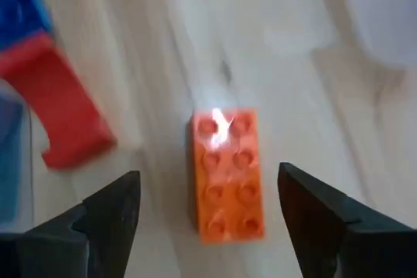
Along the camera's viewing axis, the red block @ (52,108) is 128mm out.
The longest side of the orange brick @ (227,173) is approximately 60mm.
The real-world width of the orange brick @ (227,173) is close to 31mm.
